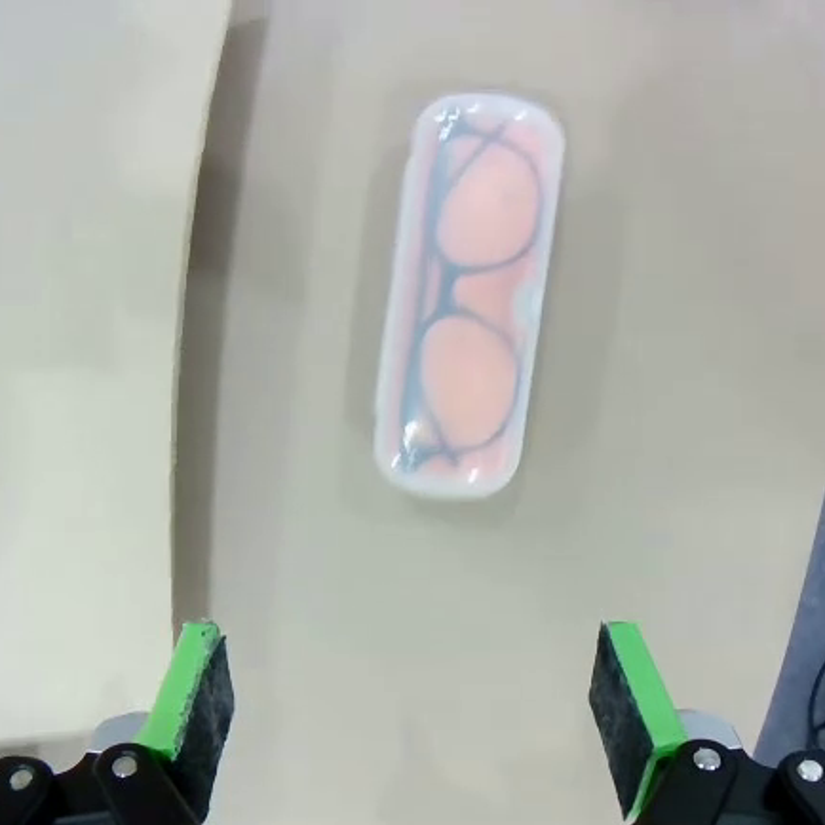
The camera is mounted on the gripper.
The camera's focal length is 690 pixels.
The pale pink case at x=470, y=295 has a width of 2.6 in.
